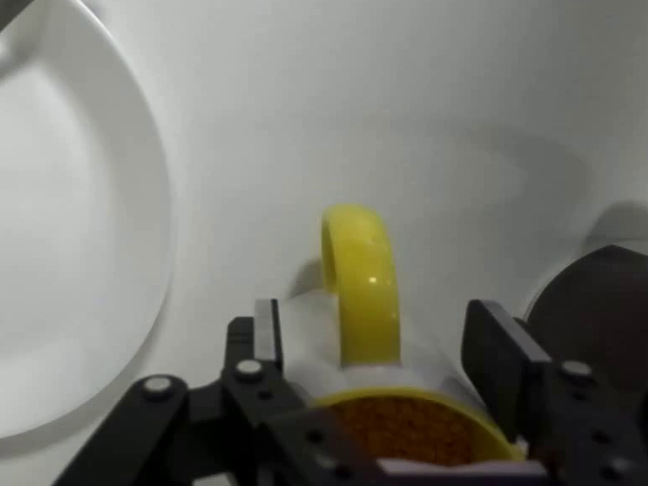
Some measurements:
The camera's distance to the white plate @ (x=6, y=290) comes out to nine inches.
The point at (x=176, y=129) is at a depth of eight inches.
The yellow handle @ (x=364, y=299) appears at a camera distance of six inches.
